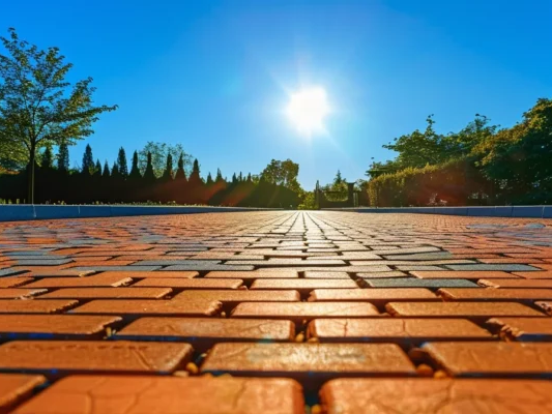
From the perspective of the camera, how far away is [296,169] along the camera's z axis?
5713cm

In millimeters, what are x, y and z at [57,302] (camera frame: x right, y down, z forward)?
(-737, 325, 1343)

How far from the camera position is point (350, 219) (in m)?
9.42

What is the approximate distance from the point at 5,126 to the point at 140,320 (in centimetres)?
1577

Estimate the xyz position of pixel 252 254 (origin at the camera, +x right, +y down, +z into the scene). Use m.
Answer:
(-0.16, 0.34, 2.72)

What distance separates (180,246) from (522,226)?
5.06 meters

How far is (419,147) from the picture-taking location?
3113 cm

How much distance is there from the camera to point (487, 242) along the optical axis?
3.27m

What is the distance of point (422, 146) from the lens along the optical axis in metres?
30.9

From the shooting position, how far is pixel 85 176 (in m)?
21.8

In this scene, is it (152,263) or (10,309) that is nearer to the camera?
(10,309)

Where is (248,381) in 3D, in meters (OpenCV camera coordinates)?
(-0.05, 0.33, 0.72)

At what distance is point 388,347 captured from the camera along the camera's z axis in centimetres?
86

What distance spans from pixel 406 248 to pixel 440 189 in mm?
16477

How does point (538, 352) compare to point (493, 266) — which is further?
point (493, 266)

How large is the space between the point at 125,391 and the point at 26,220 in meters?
8.67

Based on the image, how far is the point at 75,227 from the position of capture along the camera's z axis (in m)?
6.13

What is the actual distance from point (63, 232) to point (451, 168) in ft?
54.4

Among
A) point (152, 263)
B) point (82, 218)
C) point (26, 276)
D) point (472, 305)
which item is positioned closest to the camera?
point (472, 305)

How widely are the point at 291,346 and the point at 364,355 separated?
0.56 ft

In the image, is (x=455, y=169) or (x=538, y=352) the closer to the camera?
(x=538, y=352)

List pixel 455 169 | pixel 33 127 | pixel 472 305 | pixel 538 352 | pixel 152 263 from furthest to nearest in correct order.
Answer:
pixel 455 169 → pixel 33 127 → pixel 152 263 → pixel 472 305 → pixel 538 352

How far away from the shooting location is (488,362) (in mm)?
771
